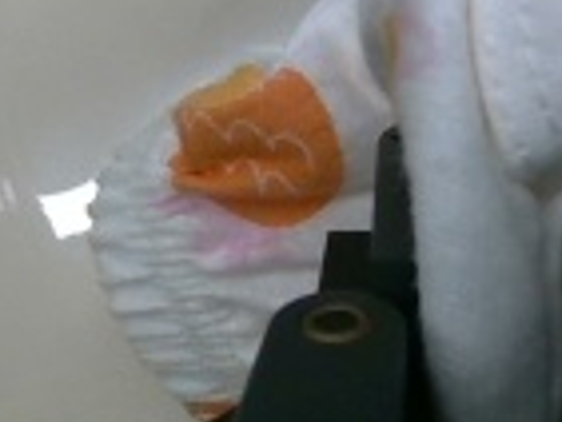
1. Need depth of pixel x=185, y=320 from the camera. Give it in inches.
5.2
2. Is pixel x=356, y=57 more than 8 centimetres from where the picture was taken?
Yep
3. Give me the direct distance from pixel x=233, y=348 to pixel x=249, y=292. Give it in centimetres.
1.0
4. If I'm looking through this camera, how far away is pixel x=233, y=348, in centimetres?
13.1
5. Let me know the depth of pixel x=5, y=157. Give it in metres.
0.191
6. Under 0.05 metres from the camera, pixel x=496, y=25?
Nope
